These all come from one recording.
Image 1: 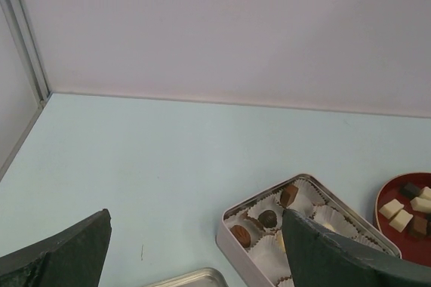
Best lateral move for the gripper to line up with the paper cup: right.
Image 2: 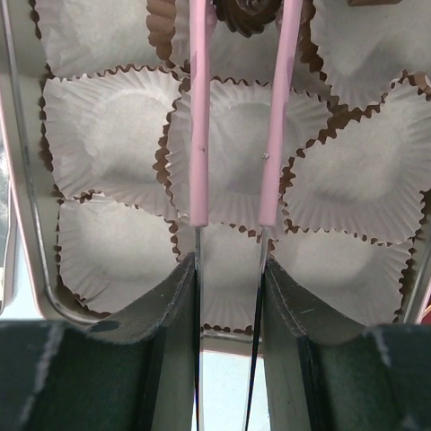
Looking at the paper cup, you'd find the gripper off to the left in this shot.
